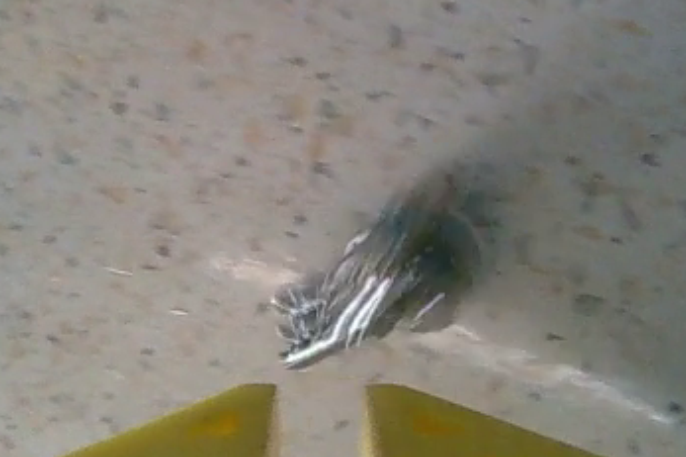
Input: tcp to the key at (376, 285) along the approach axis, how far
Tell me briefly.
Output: The gripper's remaining advance to be level with the key at (376, 285) is 2.4 centimetres.
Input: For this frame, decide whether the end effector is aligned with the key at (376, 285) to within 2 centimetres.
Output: Yes
